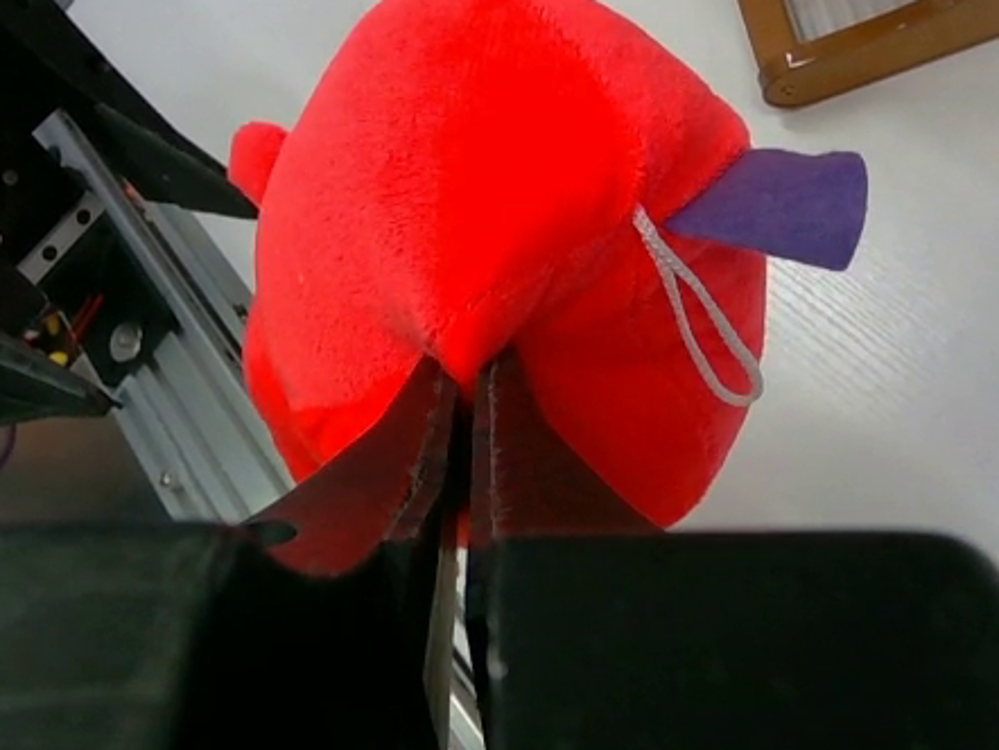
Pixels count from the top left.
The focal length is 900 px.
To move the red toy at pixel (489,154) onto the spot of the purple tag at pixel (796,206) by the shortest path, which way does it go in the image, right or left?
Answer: right
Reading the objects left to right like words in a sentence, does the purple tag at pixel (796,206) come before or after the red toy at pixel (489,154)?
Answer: after
